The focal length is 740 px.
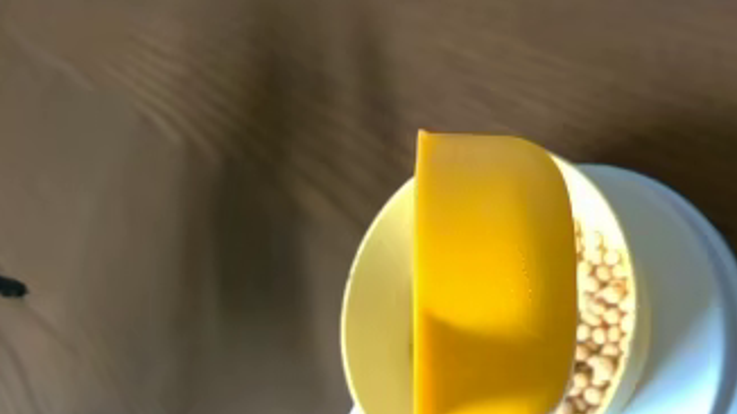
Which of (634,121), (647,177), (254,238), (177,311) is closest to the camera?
(647,177)

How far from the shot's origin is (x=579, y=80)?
343 mm

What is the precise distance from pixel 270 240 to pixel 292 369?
0.084 m

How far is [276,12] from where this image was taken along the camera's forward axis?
51.5 cm

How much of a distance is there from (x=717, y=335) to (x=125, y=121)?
19.71 inches

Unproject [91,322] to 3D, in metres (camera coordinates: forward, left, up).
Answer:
(0.569, 0.212, -0.089)

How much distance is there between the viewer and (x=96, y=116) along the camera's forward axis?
0.647m

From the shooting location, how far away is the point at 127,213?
57.4 centimetres

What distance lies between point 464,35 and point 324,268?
14.9 cm

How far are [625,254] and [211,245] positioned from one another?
33.2cm

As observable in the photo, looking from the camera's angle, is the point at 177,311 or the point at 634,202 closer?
the point at 634,202

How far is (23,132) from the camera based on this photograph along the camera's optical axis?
0.735 metres

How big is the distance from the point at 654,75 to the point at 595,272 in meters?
0.113

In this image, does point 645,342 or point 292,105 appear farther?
point 292,105

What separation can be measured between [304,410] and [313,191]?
129mm

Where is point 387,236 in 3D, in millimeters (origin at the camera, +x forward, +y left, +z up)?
(291, -8, -12)

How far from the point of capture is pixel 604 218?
228 mm

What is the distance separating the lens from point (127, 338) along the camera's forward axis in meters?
0.532

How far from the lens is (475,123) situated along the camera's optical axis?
1.236 feet

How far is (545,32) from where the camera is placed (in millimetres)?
363

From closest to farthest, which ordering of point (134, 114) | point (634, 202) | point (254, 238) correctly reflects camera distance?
point (634, 202)
point (254, 238)
point (134, 114)

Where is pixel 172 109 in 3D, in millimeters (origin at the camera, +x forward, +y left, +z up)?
(568, 145, 71)

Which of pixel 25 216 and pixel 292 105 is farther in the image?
pixel 25 216
